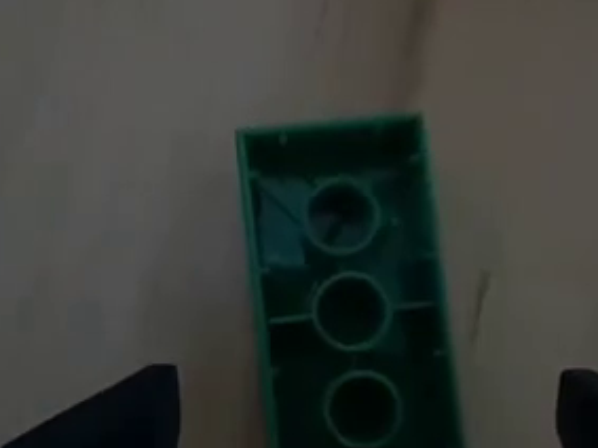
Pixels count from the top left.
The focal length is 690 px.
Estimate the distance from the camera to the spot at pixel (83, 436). 8 cm
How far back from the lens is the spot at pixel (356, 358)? 11 cm
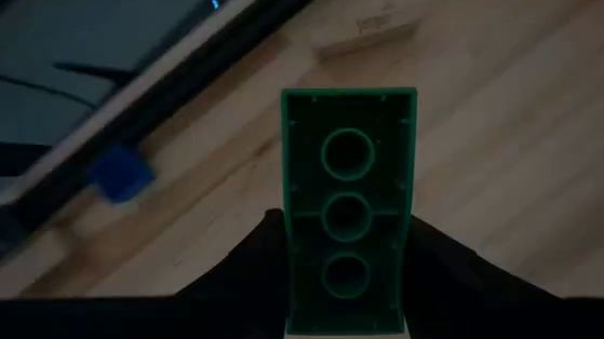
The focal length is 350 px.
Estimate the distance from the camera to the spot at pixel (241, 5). 25 cm
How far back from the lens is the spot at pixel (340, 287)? 9 cm
